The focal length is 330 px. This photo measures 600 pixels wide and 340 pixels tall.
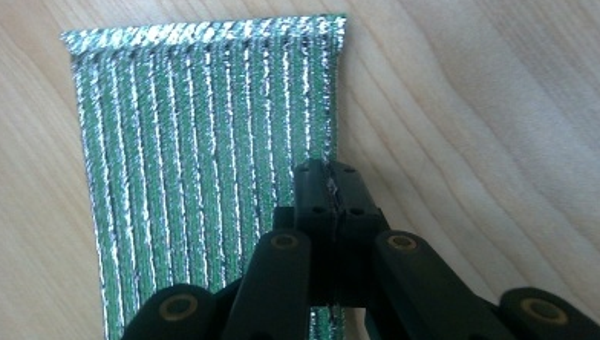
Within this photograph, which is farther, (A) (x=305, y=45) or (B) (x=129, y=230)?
(B) (x=129, y=230)

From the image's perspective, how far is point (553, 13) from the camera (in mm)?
102

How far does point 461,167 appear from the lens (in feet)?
0.37

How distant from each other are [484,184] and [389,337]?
7.0 centimetres

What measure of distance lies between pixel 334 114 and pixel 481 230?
0.211ft

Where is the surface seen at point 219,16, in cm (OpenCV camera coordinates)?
(-2.4, -4.6, 10.0)

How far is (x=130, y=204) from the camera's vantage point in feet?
0.40

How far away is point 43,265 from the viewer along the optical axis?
0.493 feet

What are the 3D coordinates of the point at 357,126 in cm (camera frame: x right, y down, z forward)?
(2.0, -1.5, 11.7)

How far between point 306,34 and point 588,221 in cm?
10.6

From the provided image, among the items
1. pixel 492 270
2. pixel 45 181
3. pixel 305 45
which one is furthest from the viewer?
pixel 45 181

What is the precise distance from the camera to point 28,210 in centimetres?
14.8

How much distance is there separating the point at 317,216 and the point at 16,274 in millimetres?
164

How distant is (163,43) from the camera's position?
4.02 inches

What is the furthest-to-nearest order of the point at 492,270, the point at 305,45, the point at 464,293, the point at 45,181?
the point at 45,181
the point at 492,270
the point at 305,45
the point at 464,293

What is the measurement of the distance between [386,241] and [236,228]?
0.185 feet

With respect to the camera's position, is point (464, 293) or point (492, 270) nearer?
point (464, 293)

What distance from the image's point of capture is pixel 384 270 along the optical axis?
67mm

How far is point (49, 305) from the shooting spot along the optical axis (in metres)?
0.15

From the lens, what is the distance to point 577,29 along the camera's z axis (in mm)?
102

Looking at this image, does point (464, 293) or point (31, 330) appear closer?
point (464, 293)

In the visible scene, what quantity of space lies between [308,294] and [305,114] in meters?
0.05

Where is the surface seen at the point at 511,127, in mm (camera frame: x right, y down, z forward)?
(68, -14, 108)
